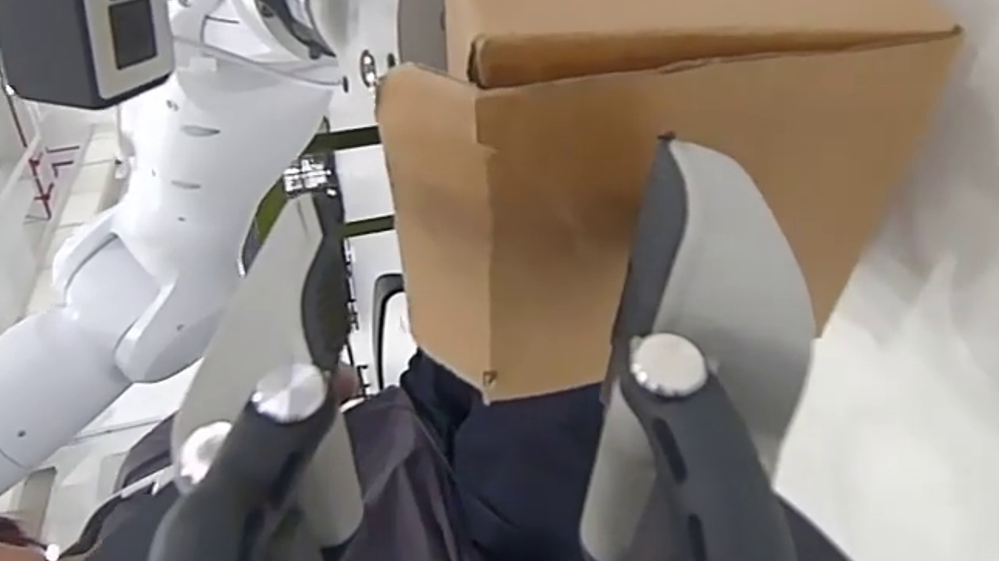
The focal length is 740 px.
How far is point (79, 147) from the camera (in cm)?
678.1
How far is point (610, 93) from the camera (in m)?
0.12
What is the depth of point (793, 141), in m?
0.13
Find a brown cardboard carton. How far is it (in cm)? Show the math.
Location: (720, 3)
Edges: (382, 134), (928, 119)
Apparent span = √((928 − 382)² + (134 − 119)²) = 546 px
Actual span ≈ 9.9 cm
Depth = focal length × actual span / apparent span = 740 × 9.9 / 546 = 13.4 cm
